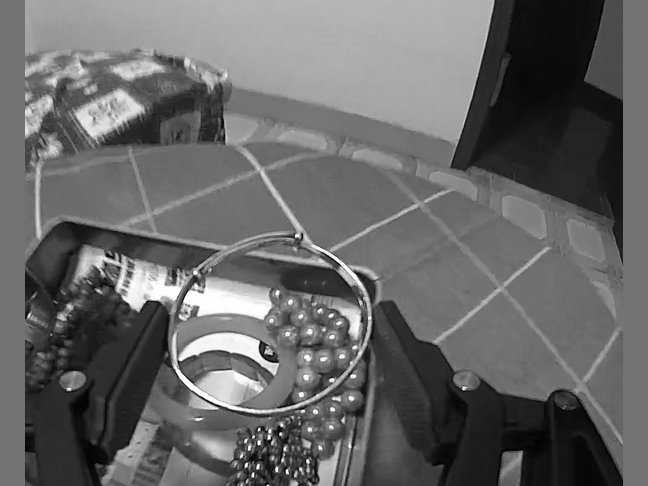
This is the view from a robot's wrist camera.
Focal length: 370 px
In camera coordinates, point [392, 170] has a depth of 0.300m.
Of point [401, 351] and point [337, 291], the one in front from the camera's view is point [401, 351].
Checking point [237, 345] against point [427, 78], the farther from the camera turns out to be point [427, 78].
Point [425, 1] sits 0.963m from the camera.
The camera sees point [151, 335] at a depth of 0.095m.
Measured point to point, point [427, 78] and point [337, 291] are 1.184m apart.
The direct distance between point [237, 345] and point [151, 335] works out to 0.100m.
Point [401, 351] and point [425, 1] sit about 1.208m from each other.
